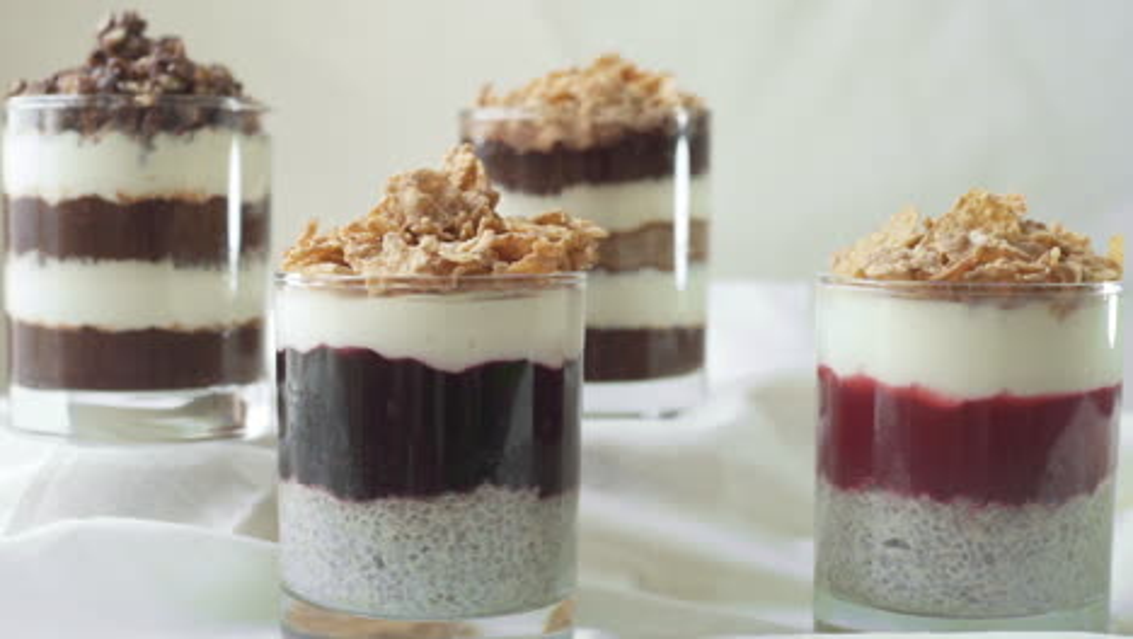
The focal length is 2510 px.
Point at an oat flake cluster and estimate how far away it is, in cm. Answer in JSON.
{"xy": [446, 233], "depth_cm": 62.0}
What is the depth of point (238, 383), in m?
0.764
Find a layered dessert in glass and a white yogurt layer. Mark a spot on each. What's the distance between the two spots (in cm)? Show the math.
Layered dessert in glass: at (967, 424), depth ≈ 62.2 cm
White yogurt layer: at (972, 342), depth ≈ 61.6 cm
Offset across the image ≈ 2.0 cm
Depth offset = 62.2 - 61.6 = 0.6 cm
Total distance = √(offset across the image² + depth offset²) = √(2.0² + 0.6²) = 2.1 cm
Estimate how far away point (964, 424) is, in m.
0.622
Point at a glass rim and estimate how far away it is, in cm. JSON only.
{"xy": [422, 279], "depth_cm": 59.3}
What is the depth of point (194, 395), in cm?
75.3
